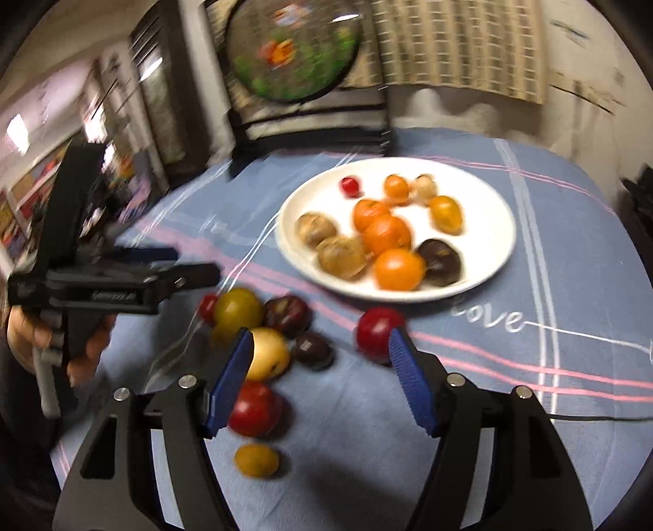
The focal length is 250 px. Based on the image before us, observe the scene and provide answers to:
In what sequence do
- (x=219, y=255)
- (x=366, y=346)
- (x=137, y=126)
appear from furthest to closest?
(x=137, y=126), (x=219, y=255), (x=366, y=346)

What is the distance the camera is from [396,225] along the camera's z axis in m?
0.203

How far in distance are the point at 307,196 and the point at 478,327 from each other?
0.815ft

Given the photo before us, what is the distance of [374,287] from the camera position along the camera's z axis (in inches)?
8.31

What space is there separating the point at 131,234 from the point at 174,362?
1.241ft

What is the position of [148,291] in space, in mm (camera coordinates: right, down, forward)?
(-89, 12, 105)

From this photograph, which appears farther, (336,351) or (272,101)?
(272,101)

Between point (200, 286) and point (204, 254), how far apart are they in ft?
0.488

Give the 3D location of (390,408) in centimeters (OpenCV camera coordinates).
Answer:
(4.4, 9.2, 14.1)

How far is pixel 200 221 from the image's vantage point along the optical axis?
380 millimetres

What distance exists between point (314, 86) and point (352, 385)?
47.2 cm

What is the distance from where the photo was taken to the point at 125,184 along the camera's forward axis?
2.012 meters

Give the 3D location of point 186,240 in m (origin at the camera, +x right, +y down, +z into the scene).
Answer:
(-0.211, -0.040, 0.345)

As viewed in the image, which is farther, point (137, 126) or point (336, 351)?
point (137, 126)

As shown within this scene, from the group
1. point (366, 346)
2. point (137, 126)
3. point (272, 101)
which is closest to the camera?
point (366, 346)

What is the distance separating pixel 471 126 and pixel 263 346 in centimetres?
108.5

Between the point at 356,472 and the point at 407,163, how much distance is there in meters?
0.361

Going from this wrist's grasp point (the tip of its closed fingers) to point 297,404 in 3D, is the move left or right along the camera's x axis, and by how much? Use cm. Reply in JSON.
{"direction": "left", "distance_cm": 1.9}

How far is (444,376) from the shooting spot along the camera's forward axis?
0.076 meters

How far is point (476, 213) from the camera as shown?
0.810 ft

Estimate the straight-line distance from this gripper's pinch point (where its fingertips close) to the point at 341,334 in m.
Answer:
0.066

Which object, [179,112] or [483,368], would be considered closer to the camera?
[483,368]

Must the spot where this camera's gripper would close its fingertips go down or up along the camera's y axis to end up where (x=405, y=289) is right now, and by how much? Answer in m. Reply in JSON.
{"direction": "up", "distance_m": 0.020}

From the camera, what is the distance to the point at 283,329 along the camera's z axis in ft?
0.612

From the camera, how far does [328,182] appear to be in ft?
1.094

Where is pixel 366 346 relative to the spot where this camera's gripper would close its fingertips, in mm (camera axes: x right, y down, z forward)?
(27, 15, 27)

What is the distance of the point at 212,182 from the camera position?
50.2 cm
